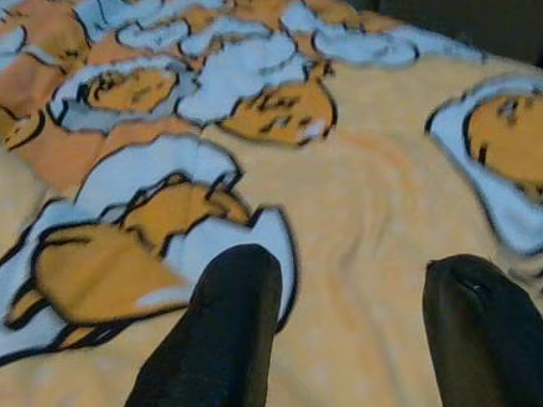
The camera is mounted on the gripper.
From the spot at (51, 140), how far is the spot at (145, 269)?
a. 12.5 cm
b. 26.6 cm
b. 26.6 cm

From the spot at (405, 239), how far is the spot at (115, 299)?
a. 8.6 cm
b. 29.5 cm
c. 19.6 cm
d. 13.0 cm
c. 19.6 cm

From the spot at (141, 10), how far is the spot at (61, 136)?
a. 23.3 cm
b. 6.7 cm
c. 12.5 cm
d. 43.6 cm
d. 43.6 cm

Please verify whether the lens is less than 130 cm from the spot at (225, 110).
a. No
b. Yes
b. Yes

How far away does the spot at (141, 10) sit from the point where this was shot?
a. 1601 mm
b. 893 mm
b. 893 mm

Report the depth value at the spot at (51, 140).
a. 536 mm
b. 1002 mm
a. 536 mm

